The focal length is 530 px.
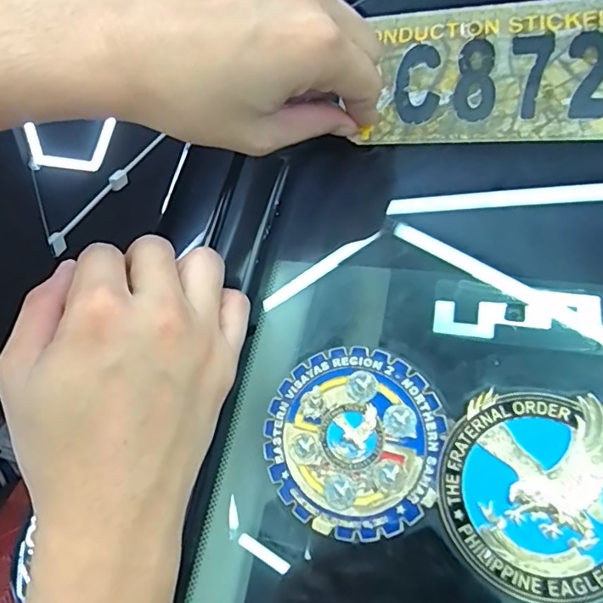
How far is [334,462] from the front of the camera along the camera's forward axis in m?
0.22

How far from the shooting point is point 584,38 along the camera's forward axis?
10.22 inches

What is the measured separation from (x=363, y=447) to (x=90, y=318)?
11.8 centimetres

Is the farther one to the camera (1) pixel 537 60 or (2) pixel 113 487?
(1) pixel 537 60

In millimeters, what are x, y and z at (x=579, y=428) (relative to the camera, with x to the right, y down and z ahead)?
(103, 47, 206)

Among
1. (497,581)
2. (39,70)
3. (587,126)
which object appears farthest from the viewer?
(587,126)

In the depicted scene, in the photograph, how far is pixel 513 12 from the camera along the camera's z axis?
0.895ft

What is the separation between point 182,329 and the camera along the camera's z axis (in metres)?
0.20

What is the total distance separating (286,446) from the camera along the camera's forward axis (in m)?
0.23

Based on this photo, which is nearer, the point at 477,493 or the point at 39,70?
the point at 39,70

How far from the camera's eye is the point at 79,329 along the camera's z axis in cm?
18.7

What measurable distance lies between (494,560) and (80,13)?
0.24 meters

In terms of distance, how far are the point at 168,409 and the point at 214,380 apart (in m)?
0.02

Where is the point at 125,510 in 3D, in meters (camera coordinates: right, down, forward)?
(-0.063, 0.074, 0.192)

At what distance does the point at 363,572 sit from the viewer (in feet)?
2.18

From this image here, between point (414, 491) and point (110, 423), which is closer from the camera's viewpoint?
point (110, 423)

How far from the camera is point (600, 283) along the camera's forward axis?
25.87 inches

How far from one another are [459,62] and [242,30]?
0.13 metres

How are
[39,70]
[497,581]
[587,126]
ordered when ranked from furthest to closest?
[587,126] → [497,581] → [39,70]

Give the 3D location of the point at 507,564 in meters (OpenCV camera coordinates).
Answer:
(0.073, 0.093, 0.199)

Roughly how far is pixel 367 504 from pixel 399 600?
51.1 centimetres

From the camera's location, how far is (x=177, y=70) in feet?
0.63

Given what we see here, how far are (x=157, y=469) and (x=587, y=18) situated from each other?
286mm
